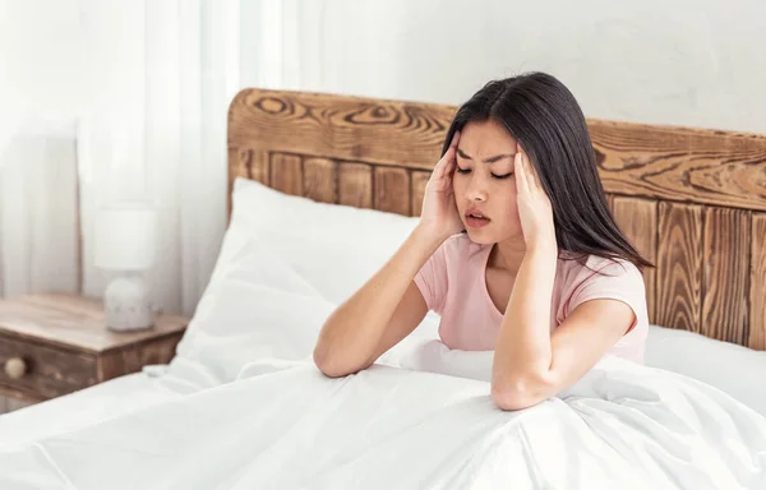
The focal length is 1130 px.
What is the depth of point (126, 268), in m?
2.76
